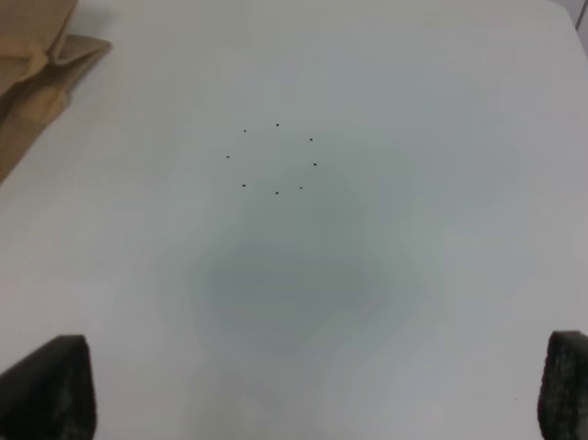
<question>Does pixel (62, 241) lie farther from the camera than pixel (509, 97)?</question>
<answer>no</answer>
